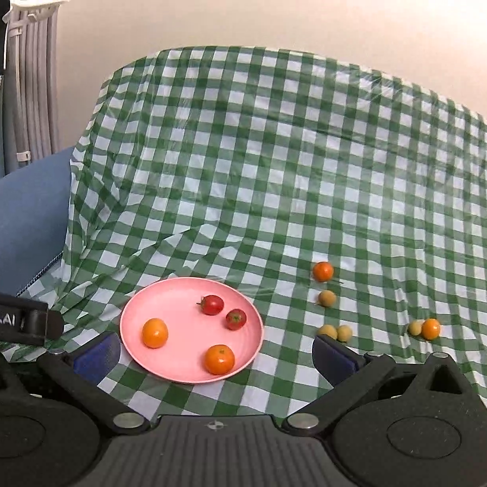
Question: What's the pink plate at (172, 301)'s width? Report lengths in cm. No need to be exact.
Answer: 19 centimeters

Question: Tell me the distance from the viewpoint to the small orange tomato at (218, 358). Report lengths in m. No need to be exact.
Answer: 0.35 meters

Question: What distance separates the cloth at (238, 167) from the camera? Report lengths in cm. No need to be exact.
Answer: 65 centimeters

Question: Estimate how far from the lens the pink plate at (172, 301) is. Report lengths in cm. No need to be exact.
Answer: 46 centimeters

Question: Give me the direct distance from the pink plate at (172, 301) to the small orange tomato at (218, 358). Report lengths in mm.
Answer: 143 millimeters

